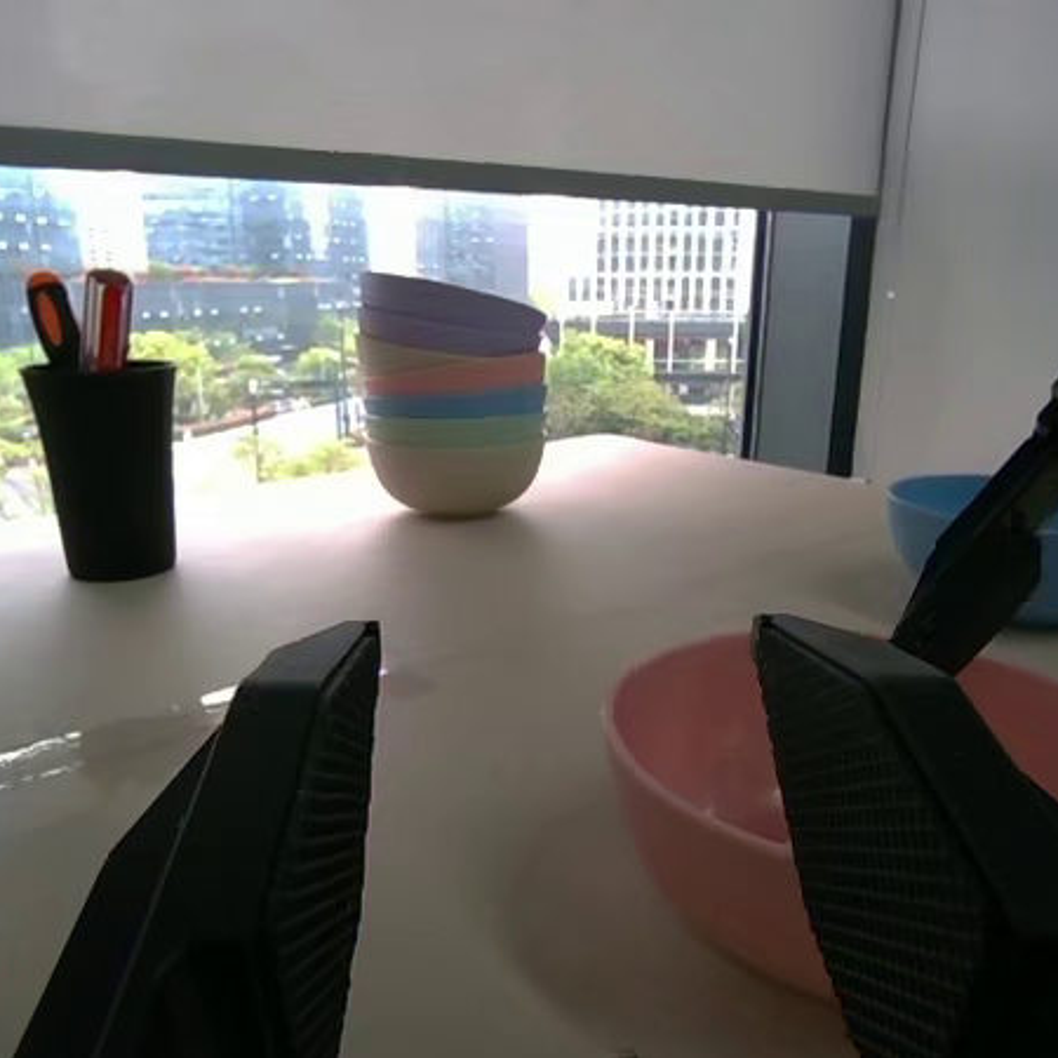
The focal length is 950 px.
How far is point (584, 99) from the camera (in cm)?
92.1
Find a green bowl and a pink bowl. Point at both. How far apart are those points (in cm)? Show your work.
Green bowl: pixel (497, 429), depth ≈ 62.0 cm
Pink bowl: pixel (685, 718), depth ≈ 28.5 cm
Gap across the image ≈ 14.6 cm
Depth gap = 62.0 - 28.5 = 33.5 cm
Straight-line distance = sqrt(gap across the image^2 + depth gap^2) = sqrt(14.6^2 + 33.5^2) = 36.5 cm
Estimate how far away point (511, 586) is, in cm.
54.1
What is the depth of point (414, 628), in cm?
46.5
